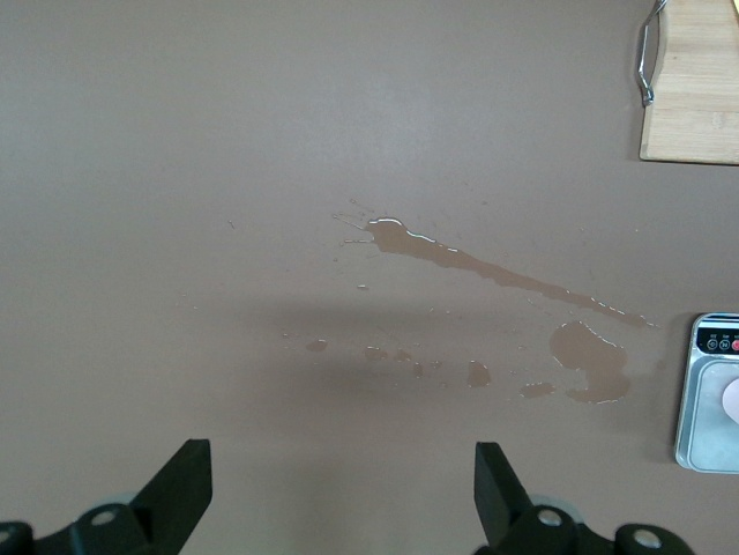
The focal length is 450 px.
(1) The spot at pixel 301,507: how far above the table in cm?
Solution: About 0.0 centimeters
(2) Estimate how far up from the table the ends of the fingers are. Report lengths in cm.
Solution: About 39.7 centimeters
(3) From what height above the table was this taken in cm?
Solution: About 54.9 centimeters
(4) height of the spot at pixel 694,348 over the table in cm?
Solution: About 1.6 centimeters
